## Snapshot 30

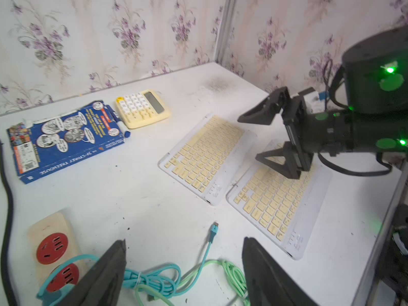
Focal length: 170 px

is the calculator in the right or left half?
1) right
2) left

2)

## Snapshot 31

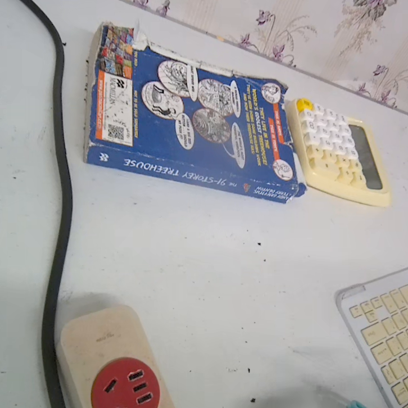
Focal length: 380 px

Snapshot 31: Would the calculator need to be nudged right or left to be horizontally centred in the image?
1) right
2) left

2)

